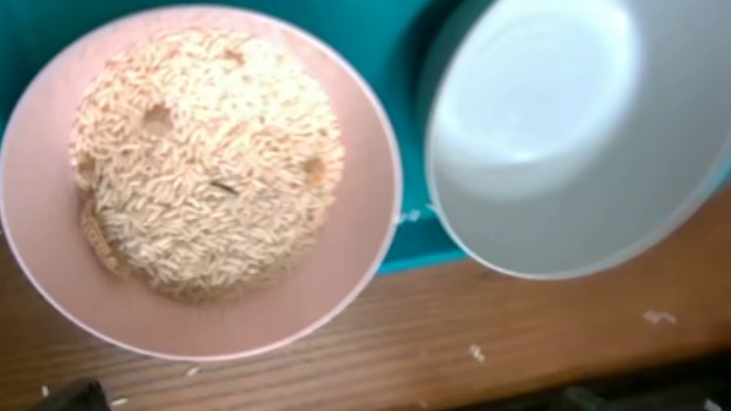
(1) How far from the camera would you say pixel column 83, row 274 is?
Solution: About 0.192 m.
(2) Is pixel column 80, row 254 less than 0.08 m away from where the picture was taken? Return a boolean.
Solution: False
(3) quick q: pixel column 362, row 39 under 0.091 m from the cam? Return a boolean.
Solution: False
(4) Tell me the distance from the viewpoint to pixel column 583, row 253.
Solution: About 0.236 m.
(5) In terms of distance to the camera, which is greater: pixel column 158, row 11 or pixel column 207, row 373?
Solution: Pixel column 207, row 373.
